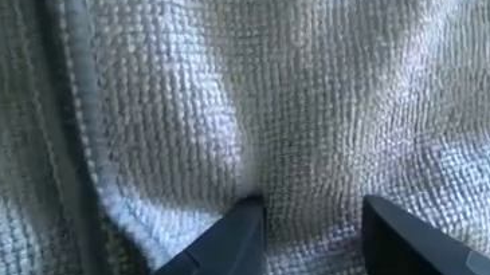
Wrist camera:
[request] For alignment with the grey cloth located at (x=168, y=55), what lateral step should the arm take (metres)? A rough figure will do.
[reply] Best guess: 0.03m to the left.
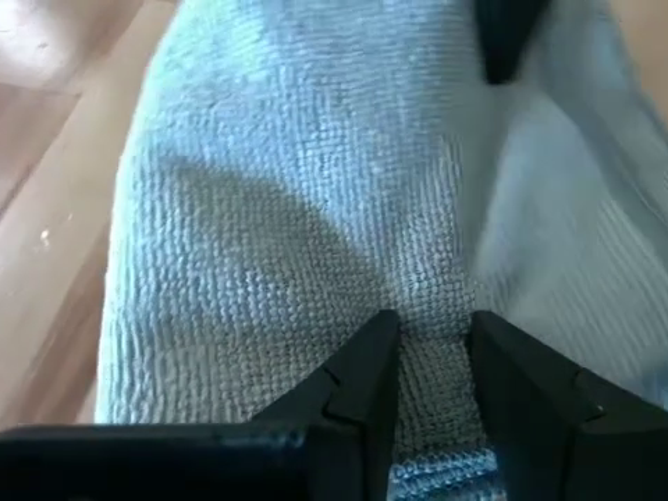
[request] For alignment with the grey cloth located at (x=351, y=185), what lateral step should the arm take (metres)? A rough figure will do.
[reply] Best guess: 0.02m to the left.
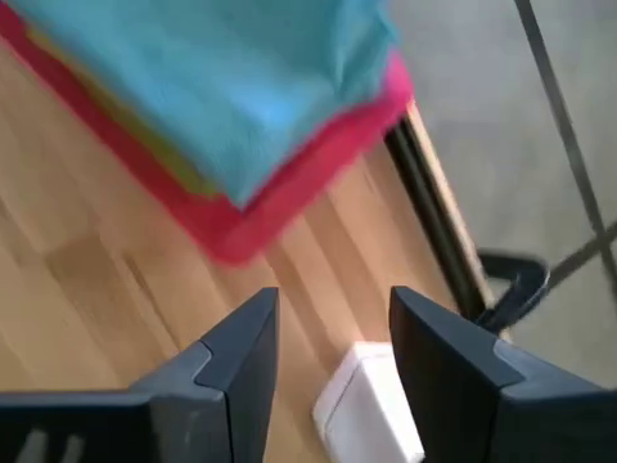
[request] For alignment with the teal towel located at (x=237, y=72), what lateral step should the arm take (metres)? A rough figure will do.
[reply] Best guess: 0.04m to the left.
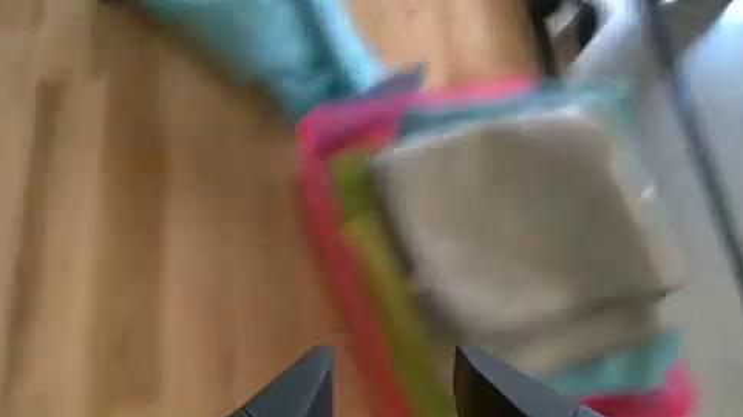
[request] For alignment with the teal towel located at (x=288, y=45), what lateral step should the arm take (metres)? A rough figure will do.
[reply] Best guess: 0.06m to the left.
